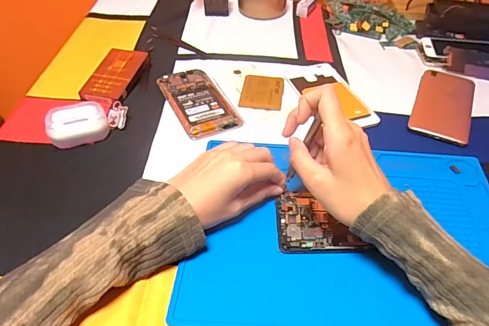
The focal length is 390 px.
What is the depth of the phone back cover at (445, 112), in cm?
52.8
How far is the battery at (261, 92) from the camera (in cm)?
52.3
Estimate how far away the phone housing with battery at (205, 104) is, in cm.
51.0
